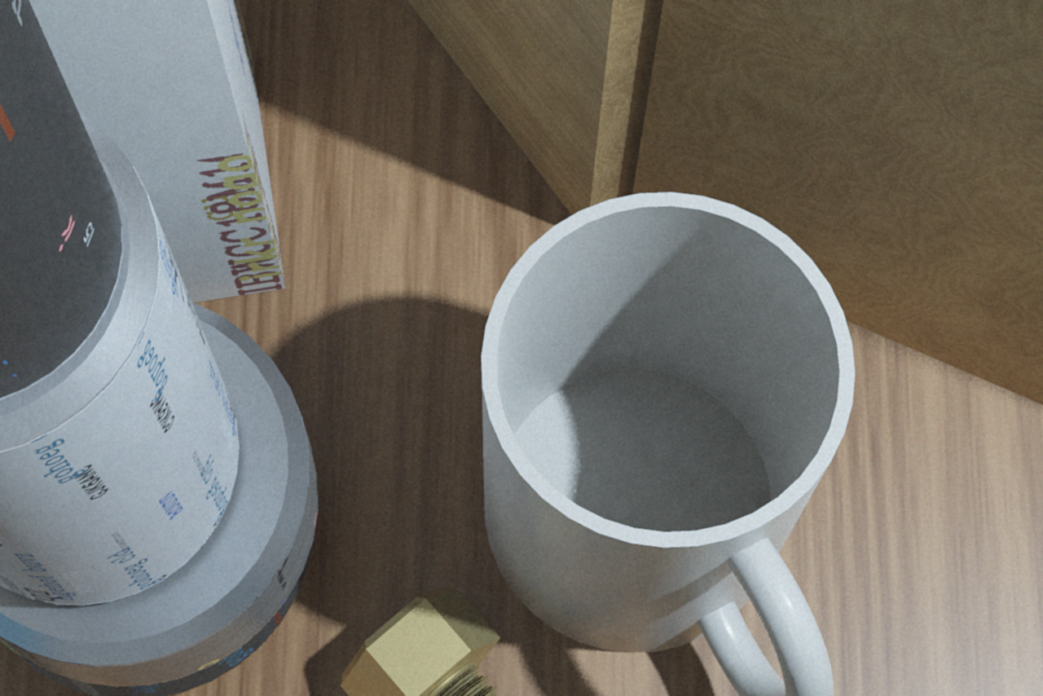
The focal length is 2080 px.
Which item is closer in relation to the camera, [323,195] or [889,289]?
[889,289]

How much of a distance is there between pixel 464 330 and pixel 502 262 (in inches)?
0.84

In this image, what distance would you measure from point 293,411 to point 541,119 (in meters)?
0.107

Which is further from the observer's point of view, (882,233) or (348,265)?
(348,265)

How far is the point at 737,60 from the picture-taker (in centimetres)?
43.9

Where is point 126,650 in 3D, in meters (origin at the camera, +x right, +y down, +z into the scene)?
(-0.084, 0.064, 0.442)

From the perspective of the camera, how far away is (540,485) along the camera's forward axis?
409 mm

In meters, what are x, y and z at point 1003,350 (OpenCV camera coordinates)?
(0.119, 0.001, 0.514)

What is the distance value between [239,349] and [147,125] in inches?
2.17

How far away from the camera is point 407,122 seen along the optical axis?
557mm

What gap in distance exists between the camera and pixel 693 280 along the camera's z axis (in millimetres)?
465

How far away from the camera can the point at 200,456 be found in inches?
16.04

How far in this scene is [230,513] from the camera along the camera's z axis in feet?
1.475

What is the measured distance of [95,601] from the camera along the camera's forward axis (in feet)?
1.432

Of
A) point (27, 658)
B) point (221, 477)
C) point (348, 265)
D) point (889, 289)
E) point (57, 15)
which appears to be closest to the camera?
point (57, 15)

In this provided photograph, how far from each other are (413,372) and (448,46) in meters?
0.090

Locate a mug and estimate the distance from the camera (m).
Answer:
(664, 429), 0.526 m

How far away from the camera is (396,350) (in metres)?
0.536
